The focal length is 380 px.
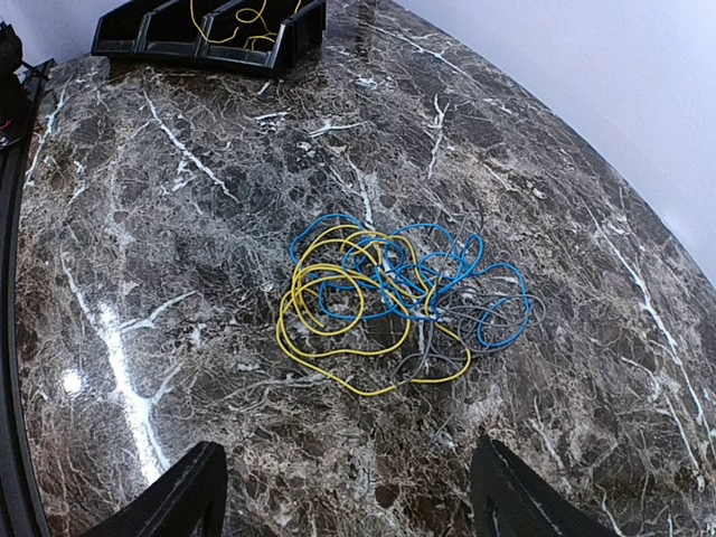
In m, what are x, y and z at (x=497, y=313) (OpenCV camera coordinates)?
(0.121, 0.036, 0.294)

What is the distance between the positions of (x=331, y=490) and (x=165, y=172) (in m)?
0.330

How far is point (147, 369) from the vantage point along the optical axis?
0.250 meters

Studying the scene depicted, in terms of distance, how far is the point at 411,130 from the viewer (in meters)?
0.413

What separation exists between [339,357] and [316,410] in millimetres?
42

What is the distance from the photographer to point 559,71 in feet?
1.519

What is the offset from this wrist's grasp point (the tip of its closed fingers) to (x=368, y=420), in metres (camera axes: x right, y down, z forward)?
(0.014, 0.049, 0.151)

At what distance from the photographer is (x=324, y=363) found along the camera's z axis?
0.265 m

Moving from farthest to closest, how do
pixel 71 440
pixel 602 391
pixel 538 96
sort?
pixel 538 96
pixel 602 391
pixel 71 440

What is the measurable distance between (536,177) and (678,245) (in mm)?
220

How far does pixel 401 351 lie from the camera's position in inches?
10.76

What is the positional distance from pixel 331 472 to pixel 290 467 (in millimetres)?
27

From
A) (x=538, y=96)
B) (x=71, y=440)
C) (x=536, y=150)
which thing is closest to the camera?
(x=71, y=440)

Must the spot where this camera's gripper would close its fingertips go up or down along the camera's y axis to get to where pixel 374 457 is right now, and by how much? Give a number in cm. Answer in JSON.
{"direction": "down", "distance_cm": 7.1}

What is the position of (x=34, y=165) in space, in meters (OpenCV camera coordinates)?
(-0.396, -0.132, 0.360)

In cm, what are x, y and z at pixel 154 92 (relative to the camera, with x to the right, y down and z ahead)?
(-26.2, -24.1, 44.0)

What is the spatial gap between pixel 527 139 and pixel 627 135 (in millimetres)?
162

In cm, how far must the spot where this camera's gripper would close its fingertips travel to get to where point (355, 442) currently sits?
15.6

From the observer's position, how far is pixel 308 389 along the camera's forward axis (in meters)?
0.254

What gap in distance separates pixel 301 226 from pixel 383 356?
13.2 centimetres

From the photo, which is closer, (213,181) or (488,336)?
(488,336)

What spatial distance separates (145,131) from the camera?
1.287ft

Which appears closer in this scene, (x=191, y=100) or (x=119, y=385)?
(x=119, y=385)

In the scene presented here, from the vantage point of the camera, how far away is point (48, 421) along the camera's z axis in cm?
21.6

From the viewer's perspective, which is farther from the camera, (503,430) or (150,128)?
(150,128)

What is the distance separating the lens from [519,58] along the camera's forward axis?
1.697 ft

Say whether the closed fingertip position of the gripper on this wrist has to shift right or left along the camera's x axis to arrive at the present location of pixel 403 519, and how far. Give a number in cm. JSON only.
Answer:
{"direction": "right", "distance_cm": 3.5}
